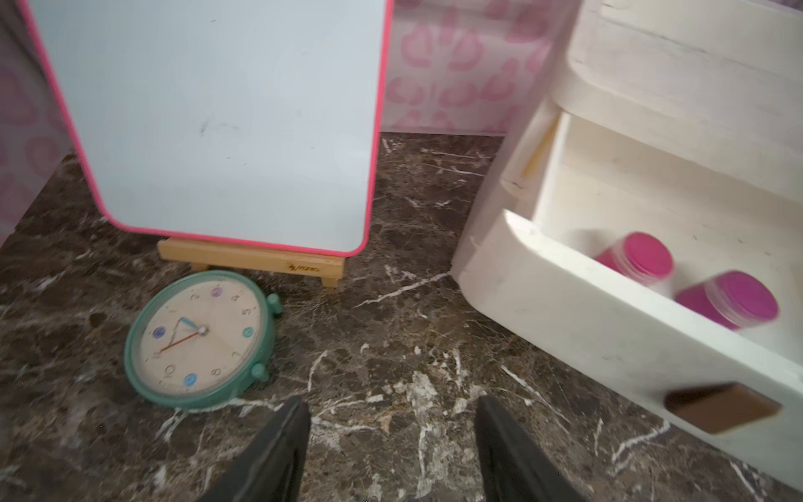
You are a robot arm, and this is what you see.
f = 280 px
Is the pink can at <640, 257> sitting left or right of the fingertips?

right

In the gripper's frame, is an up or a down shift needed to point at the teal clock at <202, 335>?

In the tool frame, pointing straight at the teal clock at <202, 335> requires the gripper to move down.

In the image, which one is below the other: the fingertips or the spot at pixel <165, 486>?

In the image, the spot at pixel <165, 486> is below the fingertips.

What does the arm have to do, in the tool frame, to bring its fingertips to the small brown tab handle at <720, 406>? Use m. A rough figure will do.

The gripper should go 0.15 metres to the right, 0.03 metres down and 0.02 metres forward.

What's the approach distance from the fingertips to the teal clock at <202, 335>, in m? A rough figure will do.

About 0.15 metres, forward only.

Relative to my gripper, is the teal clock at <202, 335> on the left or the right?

Pretty sure it's left.

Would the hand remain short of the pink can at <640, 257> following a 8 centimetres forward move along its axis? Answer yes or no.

yes

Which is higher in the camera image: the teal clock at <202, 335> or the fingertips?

In the camera image, the teal clock at <202, 335> appears higher than the fingertips.

